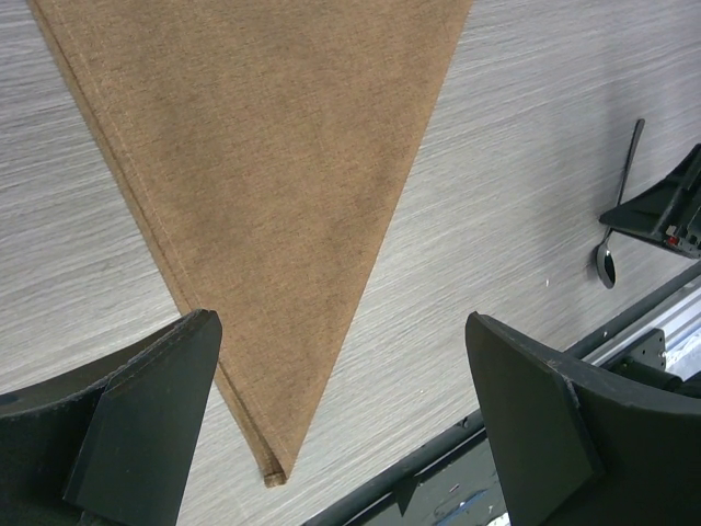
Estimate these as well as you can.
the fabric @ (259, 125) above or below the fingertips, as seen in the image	above
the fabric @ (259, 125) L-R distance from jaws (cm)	left: 6
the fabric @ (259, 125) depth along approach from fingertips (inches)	8
